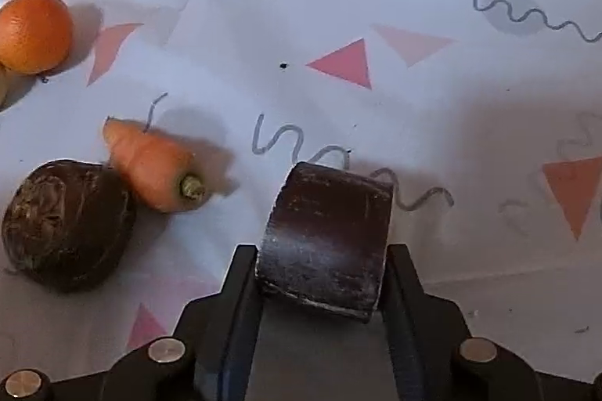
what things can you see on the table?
a carrot, an orange fruit, two dark cut chunks and part of something yellowish
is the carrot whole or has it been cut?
cut, just a stubby piece
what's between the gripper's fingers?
a dark brownish-purple cut chunk, maybe a vegetable
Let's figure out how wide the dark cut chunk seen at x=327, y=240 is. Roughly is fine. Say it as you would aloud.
three centimetres
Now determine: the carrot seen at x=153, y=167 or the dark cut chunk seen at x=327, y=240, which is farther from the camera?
the carrot
